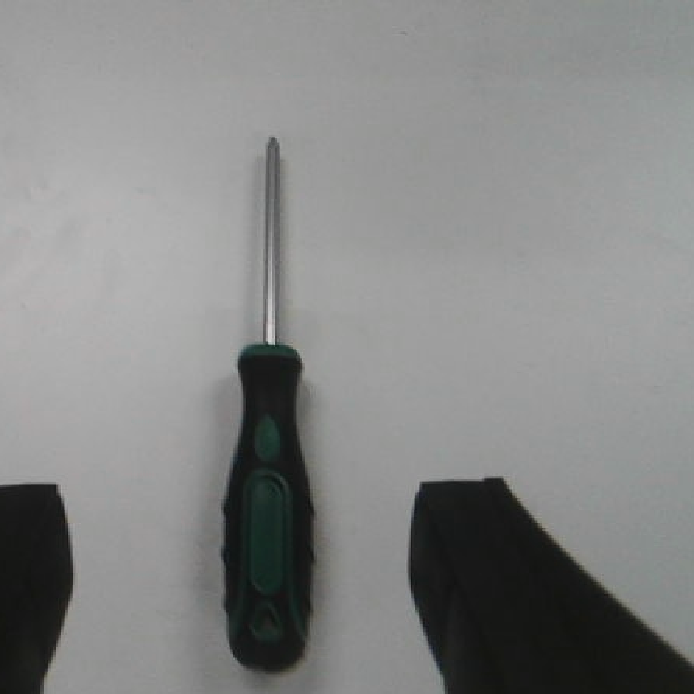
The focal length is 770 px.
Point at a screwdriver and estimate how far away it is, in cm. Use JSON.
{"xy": [266, 553], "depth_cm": 25.1}
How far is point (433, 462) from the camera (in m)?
0.288
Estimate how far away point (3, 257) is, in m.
0.325
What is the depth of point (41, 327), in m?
0.313
